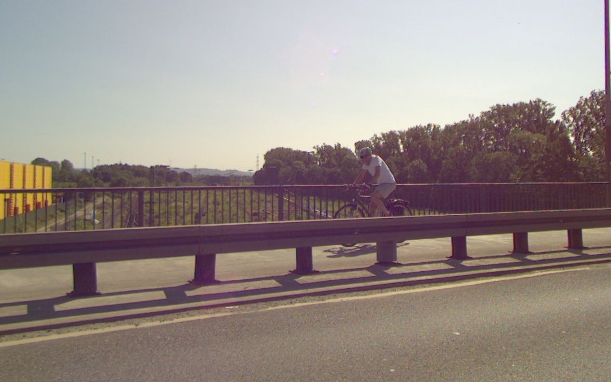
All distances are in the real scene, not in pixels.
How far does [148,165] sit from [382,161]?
5785 cm

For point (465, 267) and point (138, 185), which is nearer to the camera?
point (465, 267)

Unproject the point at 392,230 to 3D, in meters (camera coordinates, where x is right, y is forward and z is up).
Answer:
(1.15, 7.45, -0.50)

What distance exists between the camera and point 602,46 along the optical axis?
14.7 m

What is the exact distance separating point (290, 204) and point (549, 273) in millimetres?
4420

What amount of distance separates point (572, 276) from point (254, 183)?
4.95 meters

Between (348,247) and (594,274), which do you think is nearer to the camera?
(594,274)

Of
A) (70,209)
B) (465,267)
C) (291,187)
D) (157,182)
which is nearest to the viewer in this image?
(465,267)

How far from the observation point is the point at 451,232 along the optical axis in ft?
27.5

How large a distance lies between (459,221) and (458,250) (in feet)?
1.63

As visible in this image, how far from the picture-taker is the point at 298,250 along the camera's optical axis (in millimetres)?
7050

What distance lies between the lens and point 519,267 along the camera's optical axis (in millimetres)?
7816

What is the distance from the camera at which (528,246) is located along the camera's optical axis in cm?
907

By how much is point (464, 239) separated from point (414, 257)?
91.0 inches

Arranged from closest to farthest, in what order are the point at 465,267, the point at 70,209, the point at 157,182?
the point at 465,267, the point at 70,209, the point at 157,182

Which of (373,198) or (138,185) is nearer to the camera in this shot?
(138,185)

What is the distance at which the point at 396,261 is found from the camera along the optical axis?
24.8 feet

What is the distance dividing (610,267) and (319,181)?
4.76 meters

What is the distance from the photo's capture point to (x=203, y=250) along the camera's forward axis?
20.1ft

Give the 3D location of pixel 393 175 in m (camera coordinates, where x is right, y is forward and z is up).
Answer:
(1.56, 9.96, 0.27)

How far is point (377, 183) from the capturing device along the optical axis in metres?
9.66

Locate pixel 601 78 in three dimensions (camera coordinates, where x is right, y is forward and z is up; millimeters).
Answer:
(7796, 14799, 2857)

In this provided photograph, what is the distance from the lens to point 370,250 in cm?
857
